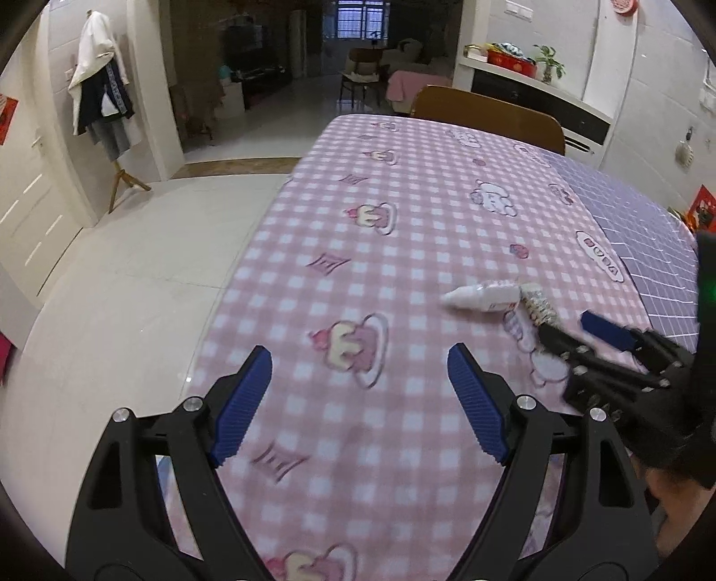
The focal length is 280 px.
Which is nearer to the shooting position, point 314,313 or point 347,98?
point 314,313

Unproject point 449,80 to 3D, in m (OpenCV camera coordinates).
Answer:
(0.904, -1.995, 2.186)

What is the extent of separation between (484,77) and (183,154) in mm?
2487

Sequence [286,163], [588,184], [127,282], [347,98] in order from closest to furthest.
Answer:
[588,184] < [127,282] < [286,163] < [347,98]

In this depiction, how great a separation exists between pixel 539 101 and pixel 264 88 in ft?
12.717

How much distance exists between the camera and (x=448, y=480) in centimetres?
12.4

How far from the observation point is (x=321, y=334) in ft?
0.619

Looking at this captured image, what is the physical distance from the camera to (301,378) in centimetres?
16.7

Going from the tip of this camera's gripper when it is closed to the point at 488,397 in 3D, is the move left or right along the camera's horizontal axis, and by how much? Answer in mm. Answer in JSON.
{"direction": "right", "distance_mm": 42}

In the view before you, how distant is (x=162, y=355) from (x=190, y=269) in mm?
450

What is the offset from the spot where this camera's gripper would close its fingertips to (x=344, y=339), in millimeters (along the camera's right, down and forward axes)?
(-11, 8, 57)

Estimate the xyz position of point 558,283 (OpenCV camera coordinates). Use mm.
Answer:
(203, 7, 231)

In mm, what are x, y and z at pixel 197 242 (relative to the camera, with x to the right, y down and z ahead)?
(-852, -183, 1265)

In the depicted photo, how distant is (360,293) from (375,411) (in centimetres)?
9.2

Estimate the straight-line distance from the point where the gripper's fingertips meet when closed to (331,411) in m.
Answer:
0.056

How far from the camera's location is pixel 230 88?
2.486 m

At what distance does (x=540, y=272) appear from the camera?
0.784 feet

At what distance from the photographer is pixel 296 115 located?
2686 mm

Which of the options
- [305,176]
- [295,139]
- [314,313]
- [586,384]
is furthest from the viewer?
[295,139]

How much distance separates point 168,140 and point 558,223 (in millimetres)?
2466

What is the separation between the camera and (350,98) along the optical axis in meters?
3.185

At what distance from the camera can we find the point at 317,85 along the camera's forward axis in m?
3.996

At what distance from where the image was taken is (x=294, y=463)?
0.130 m

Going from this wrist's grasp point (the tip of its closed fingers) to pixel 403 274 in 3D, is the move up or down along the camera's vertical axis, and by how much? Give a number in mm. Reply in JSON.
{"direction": "up", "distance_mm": 37}

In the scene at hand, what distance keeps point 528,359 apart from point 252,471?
0.677 ft

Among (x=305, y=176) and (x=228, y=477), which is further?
(x=305, y=176)

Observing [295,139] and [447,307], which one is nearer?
[447,307]
